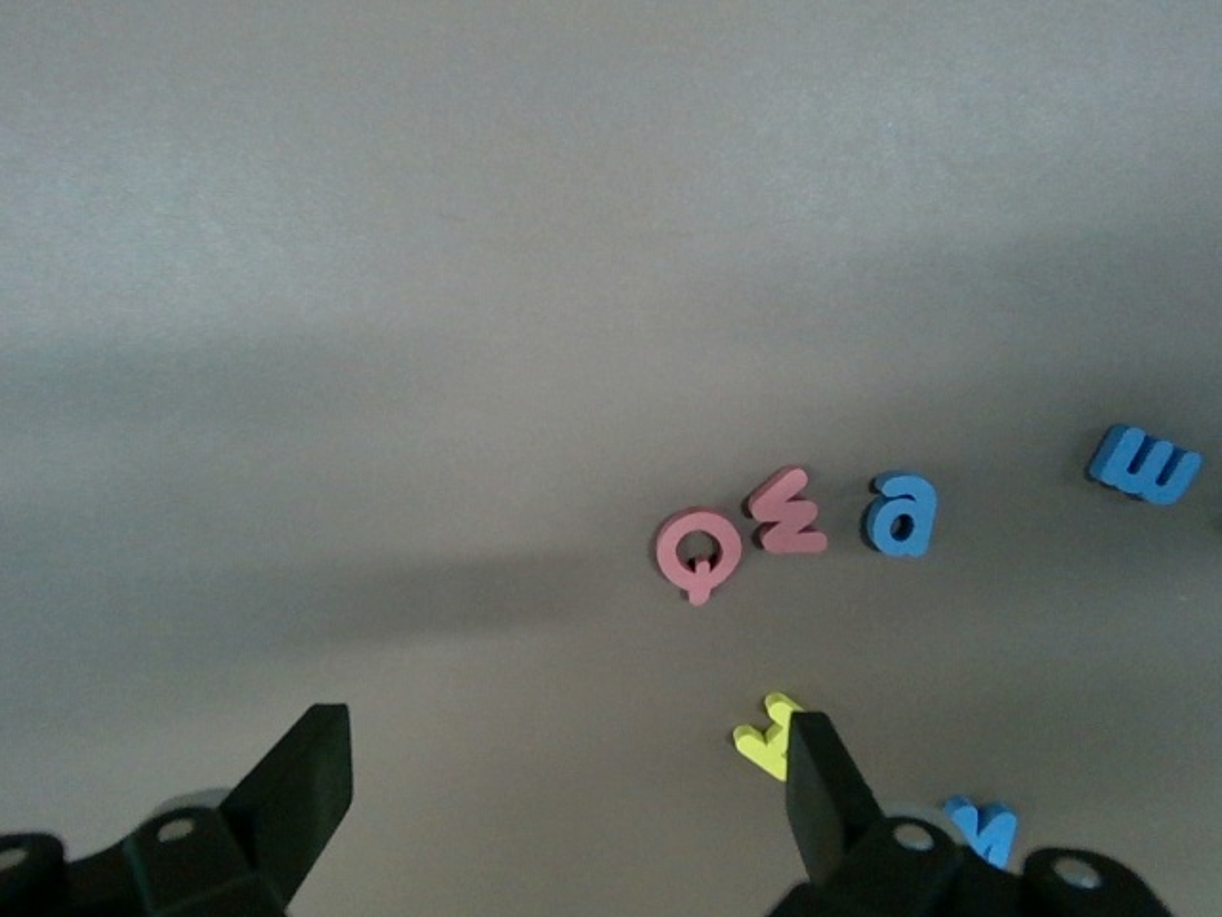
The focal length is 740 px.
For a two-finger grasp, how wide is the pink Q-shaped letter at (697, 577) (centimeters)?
3cm

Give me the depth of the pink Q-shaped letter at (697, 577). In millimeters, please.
290mm

